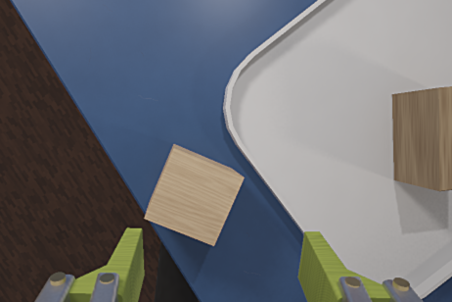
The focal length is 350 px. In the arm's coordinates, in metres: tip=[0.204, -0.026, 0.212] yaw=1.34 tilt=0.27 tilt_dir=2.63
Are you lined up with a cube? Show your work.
Cube: pixel (194, 195)
Spot straight below the gripper: (199, 194)
Error right in the picture ≈ -0.004 m
Error up in the picture ≈ -0.002 m
Picture right, in the arm's axes = (cos(yaw), sin(yaw)) = (cos(1.34), sin(1.34)) = (0.229, 0.973)
Picture up, in the arm's axes = (-sin(yaw), cos(yaw)) = (-0.973, 0.229)
Move = error right × picture right + error up × picture up = -0.004 × (0.229, 0.973) + (-0.002) × (-0.973, 0.229) = (0.001, -0.004) m
Goal = tip + move = (0.204, -0.026) + (0.001, -0.004) = (0.205, -0.030) m
Distance to move = √(0.001² + (-0.004)²) = 0.004 m
Lined up (within 0.02 m)? 0.004 < 0.02, so yes
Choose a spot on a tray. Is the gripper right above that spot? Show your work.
Tray: pixel (342, 124)
Spot straight below the gripper: (199, 194)
Error right in the picture ≈ 0.140 m
Error up in the picture ≈ 0.056 m
Picture right, in the arm's axes = (cos(yaw), sin(yaw)) = (cos(1.34), sin(1.34)) = (0.229, 0.973)
Picture up, in the arm's axes = (-sin(yaw), cos(yaw)) = (-0.973, 0.229)
Move = error right × picture right + error up × picture up = 0.140 × (0.229, 0.973) + 0.056 × (-0.973, 0.229) = (-0.022, 0.149) m
Goal = tip + move = (0.204, -0.026) + (-0.022, 0.149) = (0.182, 0.123) m
Distance to move = √((-0.022)² + 0.149²) = 0.151 m
Lined up (within 0.02 m)? 0.151 ≥ 0.02, so no
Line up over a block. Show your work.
Block: pixel (424, 137)
Spot straight below the gripper: (199, 194)
Error right in the picture ≈ 0.190 m
Error up in the picture ≈ 0.046 m
Picture right, in the arm's axes = (cos(yaw), sin(yaw)) = (cos(1.34), sin(1.34)) = (0.229, 0.973)
Picture up, in the arm's axes = (-sin(yaw), cos(yaw)) = (-0.973, 0.229)
Move = error right × picture right + error up × picture up = 0.190 × (0.229, 0.973) + 0.046 × (-0.973, 0.229) = (-0.001, 0.195) m
Goal = tip + move = (0.204, -0.026) + (-0.001, 0.195) = (0.203, 0.169) m
Distance to move = √((-0.001)² + 0.195²) = 0.195 m
Lined up to begin with (within 0.02 m)? 0.195 ≥ 0.02, so no
